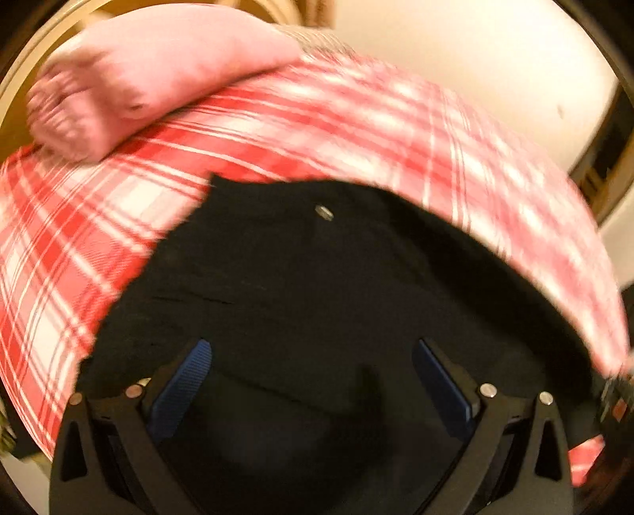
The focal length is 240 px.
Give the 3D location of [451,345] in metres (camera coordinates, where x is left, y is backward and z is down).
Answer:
(-0.103, -0.148, 0.055)

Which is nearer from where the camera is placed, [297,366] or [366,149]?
[297,366]

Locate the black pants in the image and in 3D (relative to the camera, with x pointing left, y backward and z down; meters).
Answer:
[309,278], at (0.000, -0.157, 0.006)

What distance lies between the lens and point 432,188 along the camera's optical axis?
24.6 cm

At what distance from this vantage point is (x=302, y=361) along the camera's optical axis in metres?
0.126

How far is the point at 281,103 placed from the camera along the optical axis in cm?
29.9

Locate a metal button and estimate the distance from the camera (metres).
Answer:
[324, 212], 0.190 metres

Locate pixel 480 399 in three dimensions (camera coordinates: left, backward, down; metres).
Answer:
(-0.057, -0.058, 0.044)

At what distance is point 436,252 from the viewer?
0.602 feet

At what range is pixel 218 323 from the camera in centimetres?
13.0

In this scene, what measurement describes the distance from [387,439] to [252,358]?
0.091 m

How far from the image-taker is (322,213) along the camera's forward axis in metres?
0.189

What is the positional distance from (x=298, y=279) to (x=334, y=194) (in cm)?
8.8

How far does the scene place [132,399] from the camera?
0.056 metres

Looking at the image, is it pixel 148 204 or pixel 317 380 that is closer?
pixel 317 380

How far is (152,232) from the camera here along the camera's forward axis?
0.155 metres

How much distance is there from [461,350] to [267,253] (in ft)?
0.517

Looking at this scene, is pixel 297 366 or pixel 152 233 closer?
pixel 297 366

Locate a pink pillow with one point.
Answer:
[158, 72]

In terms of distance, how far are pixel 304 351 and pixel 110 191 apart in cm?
23.2
